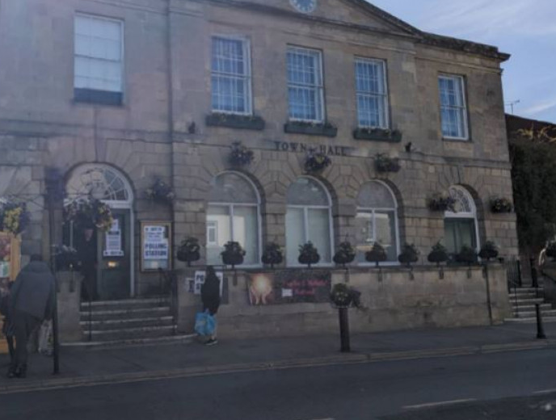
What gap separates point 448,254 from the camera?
21986mm

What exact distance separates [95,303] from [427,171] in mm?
12172

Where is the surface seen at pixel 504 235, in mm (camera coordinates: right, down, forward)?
(8006, 880, 24183)

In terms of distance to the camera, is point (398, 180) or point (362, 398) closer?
point (362, 398)

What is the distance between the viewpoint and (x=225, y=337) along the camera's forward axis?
15.7 m

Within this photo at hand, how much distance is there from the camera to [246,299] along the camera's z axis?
1620cm

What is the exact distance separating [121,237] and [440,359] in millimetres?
8414

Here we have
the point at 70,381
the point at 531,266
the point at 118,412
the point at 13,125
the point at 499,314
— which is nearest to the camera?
the point at 118,412

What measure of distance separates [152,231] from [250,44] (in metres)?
6.48

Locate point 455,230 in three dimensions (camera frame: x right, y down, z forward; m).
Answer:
(6.15, 0.70, 23.61)

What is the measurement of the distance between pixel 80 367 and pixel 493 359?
26.0ft

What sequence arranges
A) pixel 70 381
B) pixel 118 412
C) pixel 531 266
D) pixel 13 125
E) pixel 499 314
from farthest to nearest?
pixel 531 266 > pixel 499 314 > pixel 13 125 > pixel 70 381 > pixel 118 412

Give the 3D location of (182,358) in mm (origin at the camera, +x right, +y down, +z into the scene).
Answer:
(-1861, 2869, 12913)

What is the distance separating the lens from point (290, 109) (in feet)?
66.0

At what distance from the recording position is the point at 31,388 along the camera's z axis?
9969 mm

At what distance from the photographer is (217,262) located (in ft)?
60.6

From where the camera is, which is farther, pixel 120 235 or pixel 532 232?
pixel 532 232

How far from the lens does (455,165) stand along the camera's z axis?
23.2 metres

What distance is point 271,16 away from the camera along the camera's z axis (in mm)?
19804

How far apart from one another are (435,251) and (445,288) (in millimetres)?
1111

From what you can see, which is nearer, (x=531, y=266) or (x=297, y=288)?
(x=297, y=288)

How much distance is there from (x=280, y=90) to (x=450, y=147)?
23.2 ft

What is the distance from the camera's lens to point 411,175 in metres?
22.0
